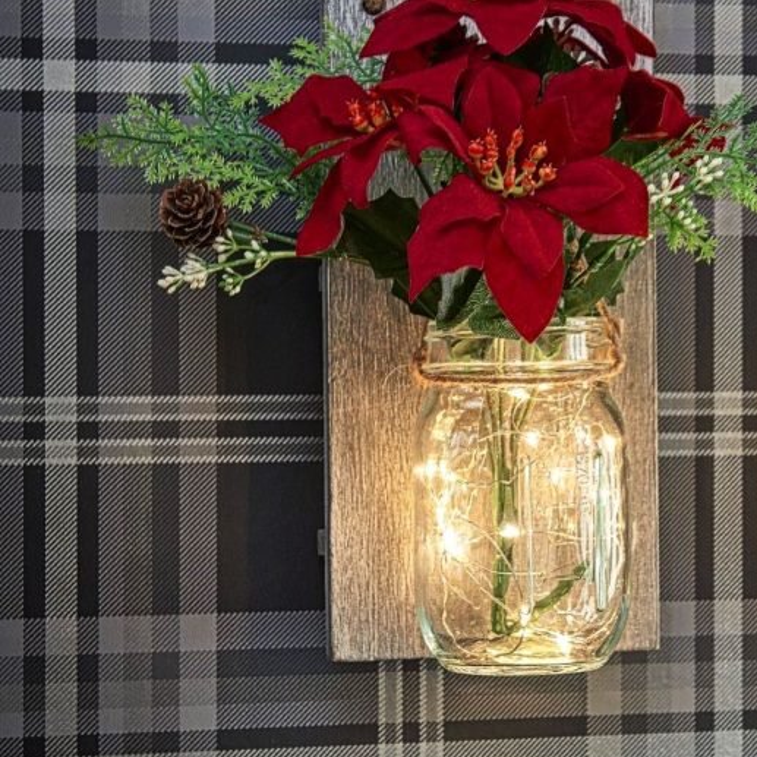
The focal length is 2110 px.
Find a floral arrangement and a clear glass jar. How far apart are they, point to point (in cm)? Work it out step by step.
Floral arrangement: pixel (470, 153), depth ≈ 71.4 cm
Clear glass jar: pixel (520, 501), depth ≈ 78.2 cm
Offset across the image ≈ 12.8 cm
Depth offset = 78.2 - 71.4 = 6.8 cm
Straight-line distance = √(offset across the image² + depth offset²) = √(12.8² + 6.8²) = 14.5 cm
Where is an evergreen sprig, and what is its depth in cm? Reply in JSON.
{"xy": [229, 128], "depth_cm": 80.5}
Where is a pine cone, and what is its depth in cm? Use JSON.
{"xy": [192, 214], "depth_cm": 77.0}
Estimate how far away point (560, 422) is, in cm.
79.2
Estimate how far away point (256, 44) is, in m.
0.863
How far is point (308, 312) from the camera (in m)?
0.865
